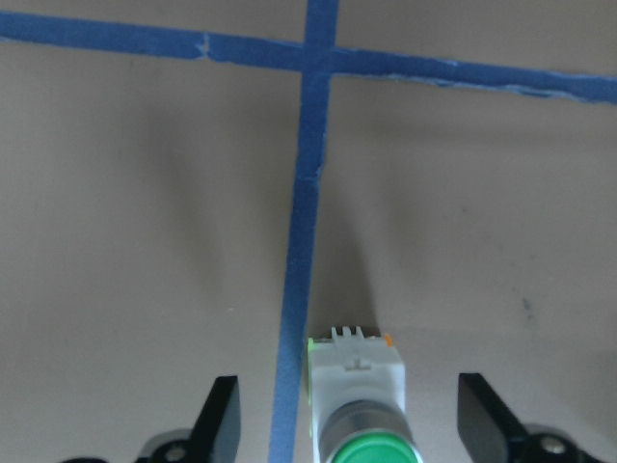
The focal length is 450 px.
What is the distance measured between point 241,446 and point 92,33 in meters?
0.17

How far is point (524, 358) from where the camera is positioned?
181 millimetres

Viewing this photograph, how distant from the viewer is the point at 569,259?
0.18m

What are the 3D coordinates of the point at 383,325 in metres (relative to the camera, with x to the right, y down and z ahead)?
(0.027, 0.038, 0.177)

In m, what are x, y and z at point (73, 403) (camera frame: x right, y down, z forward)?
(-0.096, 0.070, 0.177)

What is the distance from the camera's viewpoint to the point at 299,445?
18.3 cm

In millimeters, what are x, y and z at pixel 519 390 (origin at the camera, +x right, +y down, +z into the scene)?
(84, 66, 183)

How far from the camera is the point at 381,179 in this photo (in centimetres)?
16.9

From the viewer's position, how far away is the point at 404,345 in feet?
0.58

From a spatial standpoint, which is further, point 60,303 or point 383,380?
point 60,303

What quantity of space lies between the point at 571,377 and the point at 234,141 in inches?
6.52

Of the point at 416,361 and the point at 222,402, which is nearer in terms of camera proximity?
the point at 222,402

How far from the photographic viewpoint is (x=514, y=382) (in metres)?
0.18

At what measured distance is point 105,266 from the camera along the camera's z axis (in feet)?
0.56

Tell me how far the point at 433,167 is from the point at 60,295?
15.1 centimetres

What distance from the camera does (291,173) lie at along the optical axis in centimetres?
16.8

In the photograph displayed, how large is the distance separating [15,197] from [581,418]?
242 mm

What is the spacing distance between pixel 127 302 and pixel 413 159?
0.12 metres

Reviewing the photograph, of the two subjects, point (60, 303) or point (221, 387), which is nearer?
point (221, 387)

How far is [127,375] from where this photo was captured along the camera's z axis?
0.18 m

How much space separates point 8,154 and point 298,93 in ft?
0.36
